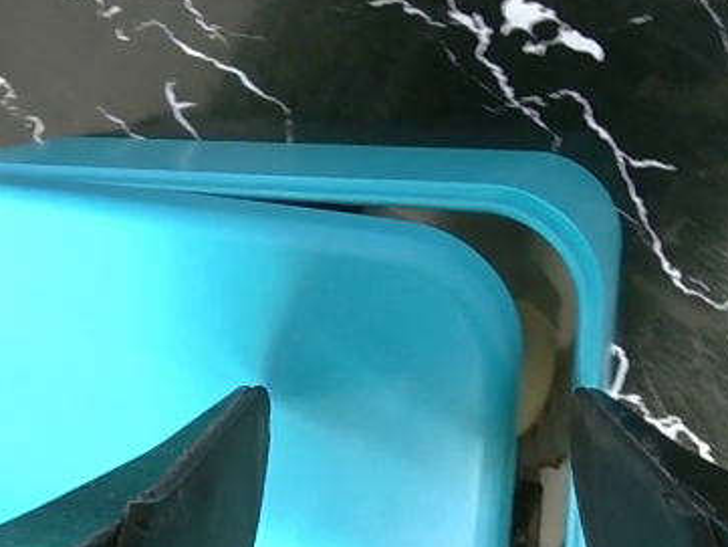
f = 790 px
The sideways correction needed to align the end effector with the lid located at (11, 336) is 9.0 cm left.
The along-axis distance from the fingertips to the lid located at (11, 336) works out to 2.6 cm.
